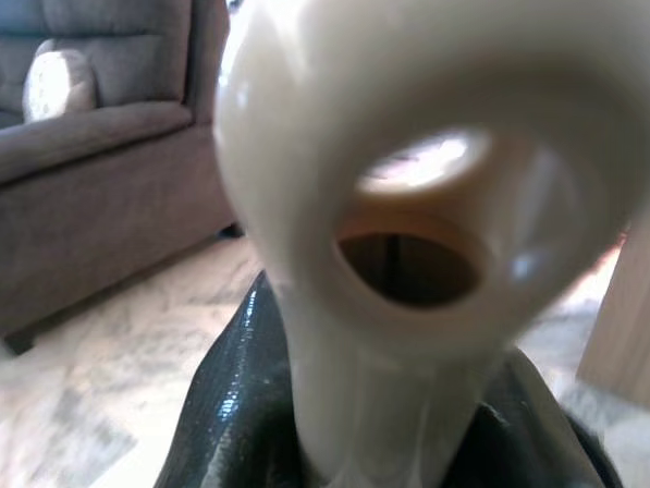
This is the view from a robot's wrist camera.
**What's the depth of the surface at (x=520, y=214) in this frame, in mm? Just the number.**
59

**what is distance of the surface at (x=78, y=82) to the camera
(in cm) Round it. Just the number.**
107

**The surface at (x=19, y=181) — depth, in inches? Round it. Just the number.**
33

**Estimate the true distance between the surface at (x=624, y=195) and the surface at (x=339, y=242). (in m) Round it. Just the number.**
0.04

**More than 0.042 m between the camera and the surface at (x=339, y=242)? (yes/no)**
yes

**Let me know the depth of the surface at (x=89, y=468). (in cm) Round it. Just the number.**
78

